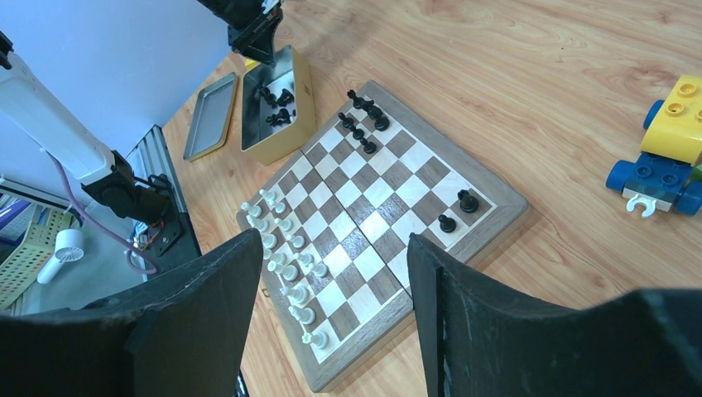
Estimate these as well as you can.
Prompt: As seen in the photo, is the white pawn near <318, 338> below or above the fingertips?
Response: Below

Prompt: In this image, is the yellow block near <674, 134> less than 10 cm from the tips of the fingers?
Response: Nope

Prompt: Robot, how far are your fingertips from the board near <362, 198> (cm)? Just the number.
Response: 28.1

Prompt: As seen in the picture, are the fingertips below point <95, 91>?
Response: Yep

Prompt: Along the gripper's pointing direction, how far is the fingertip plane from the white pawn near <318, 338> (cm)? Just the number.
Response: 4.2

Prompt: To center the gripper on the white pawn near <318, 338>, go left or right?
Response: left

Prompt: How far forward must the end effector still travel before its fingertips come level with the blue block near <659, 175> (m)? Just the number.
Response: 0.102

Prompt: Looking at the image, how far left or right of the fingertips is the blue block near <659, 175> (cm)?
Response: right: 24.1

